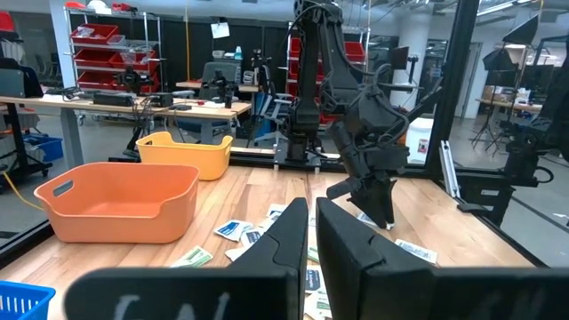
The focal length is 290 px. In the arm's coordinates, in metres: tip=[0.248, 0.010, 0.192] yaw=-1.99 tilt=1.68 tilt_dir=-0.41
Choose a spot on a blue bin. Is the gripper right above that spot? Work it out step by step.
Blue bin: pixel (24, 302)
Where the gripper would land: below the image
Gap right in the image ≈ -0.235 m
Gap up in the image ≈ 0.114 m
Image right, in the arm's axes = (cos(yaw), sin(yaw)) = (cos(-1.99), sin(-1.99)) = (-0.407, -0.913)
Image up, in the arm's axes = (-sin(yaw), cos(yaw)) = (0.913, -0.407)
Move = gap right × image right + gap up × image up = -0.235 × (-0.407, -0.913) + 0.114 × (0.913, -0.407) = (0.200, 0.168) m
Target = tip + move = (0.248, 0.010) + (0.200, 0.168) = (0.448, 0.178) m
Distance to move = √(0.200² + 0.168²) = 0.261 m
Lined up (within 0.02 m)? 0.261 ≥ 0.02, so no
